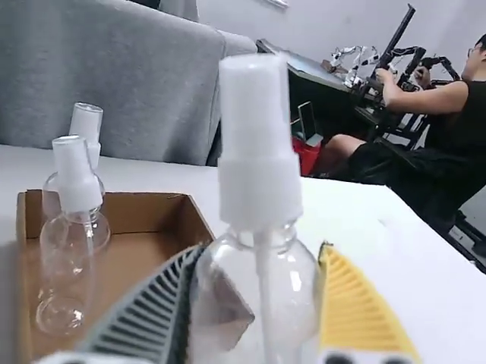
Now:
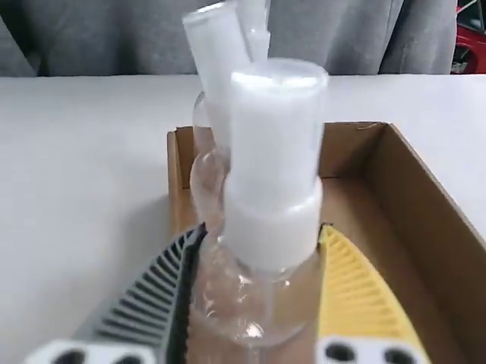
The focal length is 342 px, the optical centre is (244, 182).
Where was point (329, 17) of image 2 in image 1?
[163, 122]
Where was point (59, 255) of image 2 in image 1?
out of view
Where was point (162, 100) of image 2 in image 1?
[16, 166]
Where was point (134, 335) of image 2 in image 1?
on the gripper
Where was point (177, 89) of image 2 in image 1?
[32, 158]
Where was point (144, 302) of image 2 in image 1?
on the gripper
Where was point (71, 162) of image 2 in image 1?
out of view
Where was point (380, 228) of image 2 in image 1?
hidden
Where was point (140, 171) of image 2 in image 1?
out of view
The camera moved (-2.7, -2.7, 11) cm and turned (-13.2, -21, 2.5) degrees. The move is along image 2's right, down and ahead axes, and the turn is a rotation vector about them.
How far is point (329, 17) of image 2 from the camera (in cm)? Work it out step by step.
Match in image 1: (163, 122)
Lens distortion: small
Without the rotation = (163, 122) rotated by (13.2, 21, -2.5) degrees = (285, 38)
Disparity in x = 285 - 329 = -44 px
Pixels from centre = 285 - 244 = 41 px
Depth = (focal length × move right - pixels from centre × move ahead) / disparity = (342 × (-2.7) - 41 × 11) / (-44) = (-923.4 - 451) / (-44) = -1374.4 / (-44) = 31.2 cm
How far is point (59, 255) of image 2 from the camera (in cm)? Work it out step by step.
Match in image 1: out of view, so can't triangulate
Estimated depth ≈ 21.2 cm
